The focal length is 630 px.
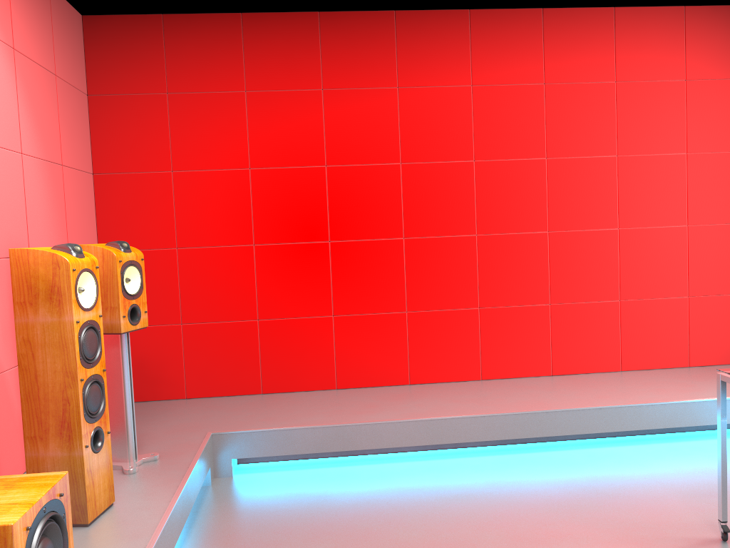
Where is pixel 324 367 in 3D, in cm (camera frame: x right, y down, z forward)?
(-27, 63, 426)

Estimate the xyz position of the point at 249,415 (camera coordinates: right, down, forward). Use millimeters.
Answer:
(-685, 837, 3738)

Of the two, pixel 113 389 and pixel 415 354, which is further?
pixel 415 354

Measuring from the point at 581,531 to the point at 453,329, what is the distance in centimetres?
183

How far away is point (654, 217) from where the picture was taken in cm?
439

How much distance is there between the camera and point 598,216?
4359 millimetres

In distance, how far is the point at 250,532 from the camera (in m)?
2.79

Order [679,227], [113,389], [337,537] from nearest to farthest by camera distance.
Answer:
[337,537]
[113,389]
[679,227]

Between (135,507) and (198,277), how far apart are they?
1.90m

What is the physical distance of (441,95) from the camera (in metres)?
4.22

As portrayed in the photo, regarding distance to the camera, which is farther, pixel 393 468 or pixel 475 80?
pixel 475 80

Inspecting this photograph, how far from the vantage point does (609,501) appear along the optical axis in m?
2.94

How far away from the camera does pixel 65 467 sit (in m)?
2.33

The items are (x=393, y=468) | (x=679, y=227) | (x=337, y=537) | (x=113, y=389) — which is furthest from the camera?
(x=679, y=227)

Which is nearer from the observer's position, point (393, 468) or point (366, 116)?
point (393, 468)

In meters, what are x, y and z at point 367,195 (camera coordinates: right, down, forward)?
(0.02, -0.52, 4.22)

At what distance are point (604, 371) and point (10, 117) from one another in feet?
12.8

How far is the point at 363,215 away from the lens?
4.22m

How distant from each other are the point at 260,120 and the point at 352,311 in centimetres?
140

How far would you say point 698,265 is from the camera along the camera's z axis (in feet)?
14.6

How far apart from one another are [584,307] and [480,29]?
2011mm

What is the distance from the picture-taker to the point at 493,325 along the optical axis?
4.34 metres

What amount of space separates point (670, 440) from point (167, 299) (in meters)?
3.22
